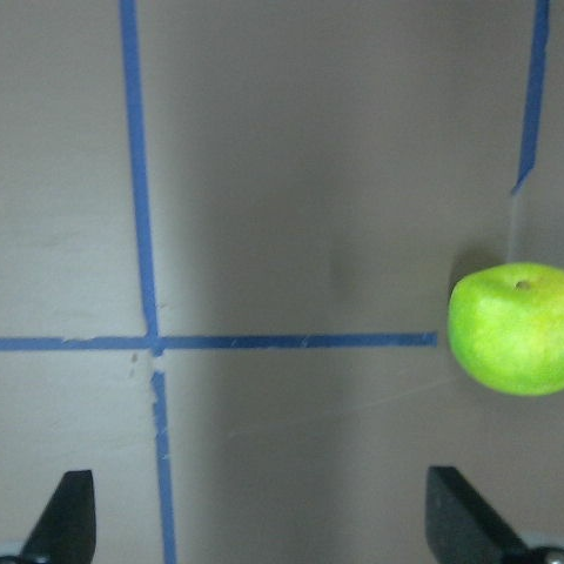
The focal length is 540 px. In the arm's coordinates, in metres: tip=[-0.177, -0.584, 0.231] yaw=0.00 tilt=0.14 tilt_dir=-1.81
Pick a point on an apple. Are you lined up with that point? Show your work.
Apple: pixel (518, 314)
Spot straight below the gripper: (245, 292)
Gap right in the picture: about 0.152 m
Gap up in the picture: about 0.000 m
Picture right, in the arm's axes = (cos(yaw), sin(yaw)) = (cos(0.00), sin(0.00)) = (1.000, 0.000)
Picture up, in the arm's axes = (-sin(yaw), cos(yaw)) = (0.000, 1.000)
Move = gap right * picture right + gap up * picture up = 0.152 * (1.000, 0.000) + 0.000 * (0.000, 1.000) = (0.152, 0.000) m
New position = tip + move = (-0.177, -0.584) + (0.152, 0.000) = (-0.025, -0.584) m
Length of the move = sqrt(0.152^2 + 0.000^2) = 0.152 m
Lined up (within 0.02 m)? 0.152 >= 0.02, so no
